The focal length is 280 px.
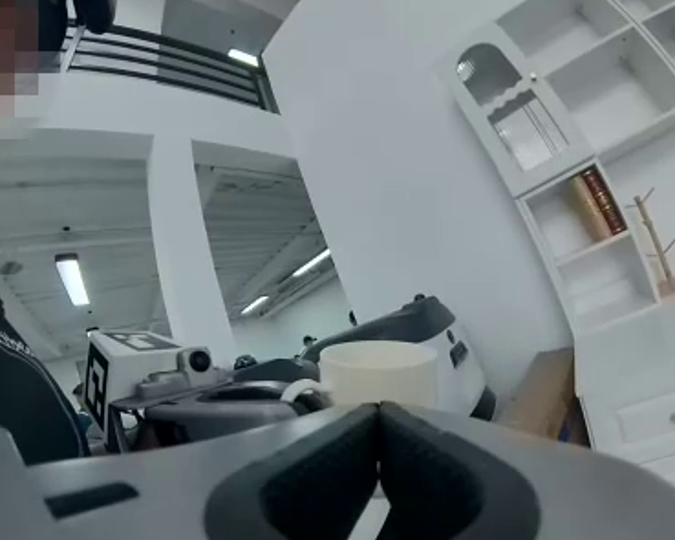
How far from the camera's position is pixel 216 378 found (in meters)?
0.213

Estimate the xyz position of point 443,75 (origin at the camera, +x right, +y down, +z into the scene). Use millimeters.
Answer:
(380, -744, 872)

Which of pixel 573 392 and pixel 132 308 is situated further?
pixel 132 308

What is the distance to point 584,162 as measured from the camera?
1.971 ft

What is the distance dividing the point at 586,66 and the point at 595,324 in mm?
906

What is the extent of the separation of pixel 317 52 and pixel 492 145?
161.7cm

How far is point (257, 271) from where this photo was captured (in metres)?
4.631

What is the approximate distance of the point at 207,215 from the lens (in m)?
2.598

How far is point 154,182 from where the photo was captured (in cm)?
124.4

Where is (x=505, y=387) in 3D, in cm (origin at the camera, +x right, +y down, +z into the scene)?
(74.4, 53.7, 104.7)

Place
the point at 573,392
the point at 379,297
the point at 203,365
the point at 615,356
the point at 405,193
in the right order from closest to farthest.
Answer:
the point at 203,365 → the point at 615,356 → the point at 573,392 → the point at 405,193 → the point at 379,297

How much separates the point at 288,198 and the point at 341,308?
205.1 cm

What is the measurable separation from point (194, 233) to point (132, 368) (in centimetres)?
125.8

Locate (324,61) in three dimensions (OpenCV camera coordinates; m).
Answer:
(-0.130, -1.435, 1.663)

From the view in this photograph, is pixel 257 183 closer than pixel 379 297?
No

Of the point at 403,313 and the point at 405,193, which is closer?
the point at 403,313

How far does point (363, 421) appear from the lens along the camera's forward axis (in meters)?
0.096

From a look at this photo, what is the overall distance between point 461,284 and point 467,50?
38.55 inches

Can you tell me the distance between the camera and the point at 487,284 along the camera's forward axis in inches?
42.84

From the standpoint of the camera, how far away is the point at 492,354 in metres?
1.087

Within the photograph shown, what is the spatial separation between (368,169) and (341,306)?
3.022 meters

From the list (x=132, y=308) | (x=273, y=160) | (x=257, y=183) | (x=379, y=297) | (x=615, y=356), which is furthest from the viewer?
(x=132, y=308)

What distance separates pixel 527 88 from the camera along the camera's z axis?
2.216ft
